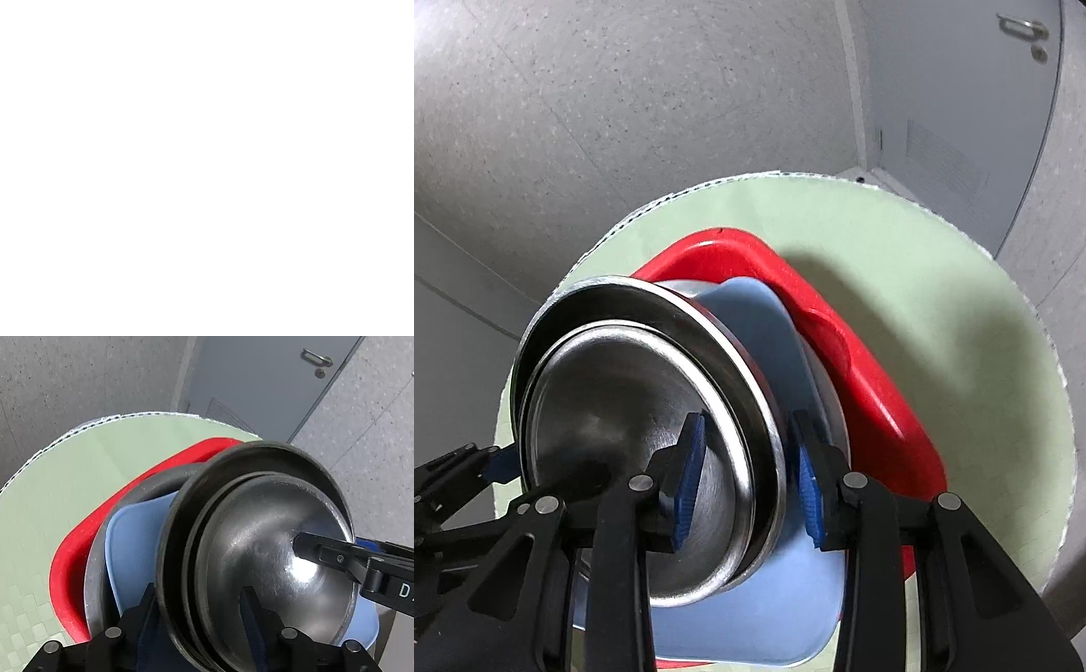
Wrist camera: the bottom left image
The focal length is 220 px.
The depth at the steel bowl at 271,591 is 13.8 cm.
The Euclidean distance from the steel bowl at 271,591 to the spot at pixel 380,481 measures 87.2 cm.
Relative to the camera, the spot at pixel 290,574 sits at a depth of 14.4 cm.
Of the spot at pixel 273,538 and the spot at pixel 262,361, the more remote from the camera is the spot at pixel 262,361.
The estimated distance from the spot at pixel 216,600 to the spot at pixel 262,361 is 105.1 cm.
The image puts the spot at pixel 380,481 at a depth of 68.6 cm.
